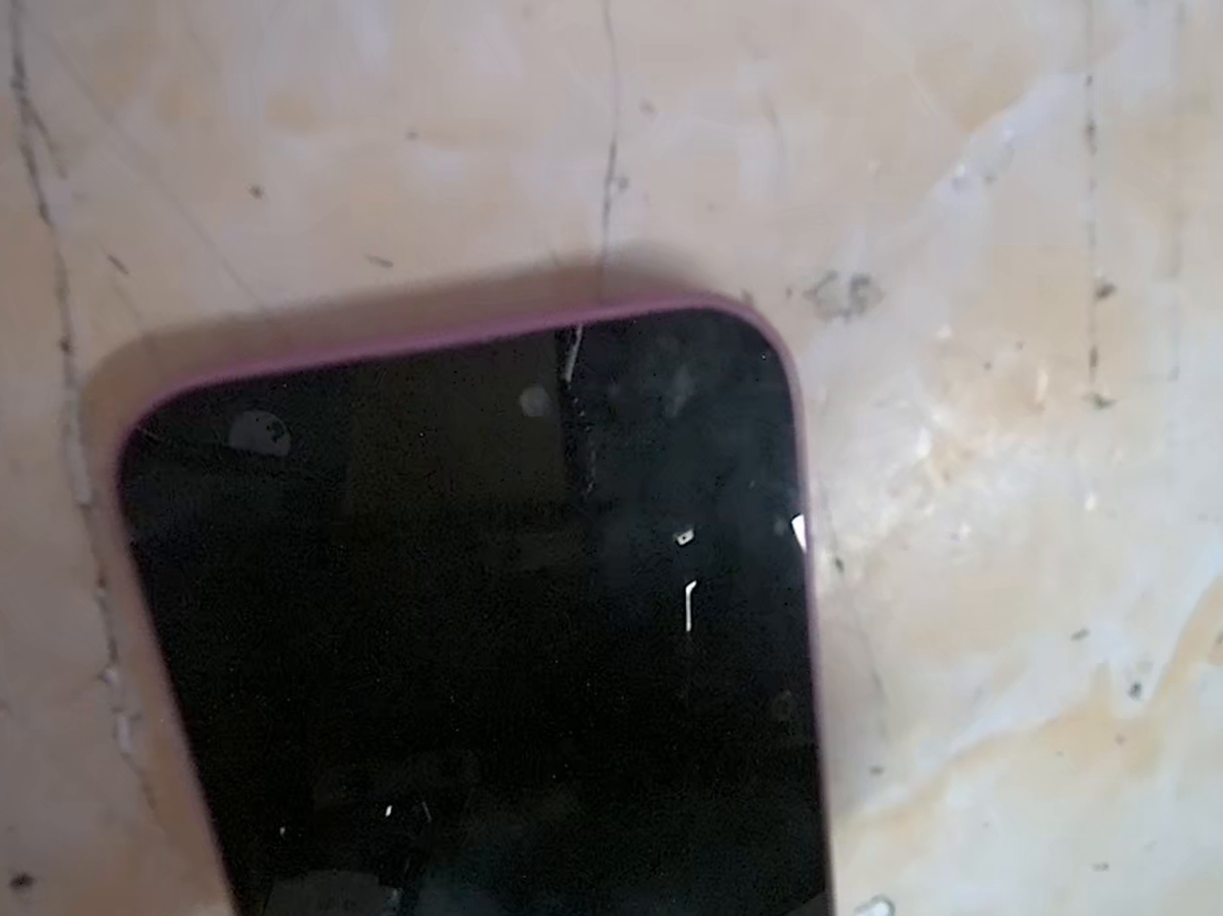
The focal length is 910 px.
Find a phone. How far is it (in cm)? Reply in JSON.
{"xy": [469, 548], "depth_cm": 9.7}
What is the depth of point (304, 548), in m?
0.093
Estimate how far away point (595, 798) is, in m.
0.108
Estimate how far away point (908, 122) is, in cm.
10.3
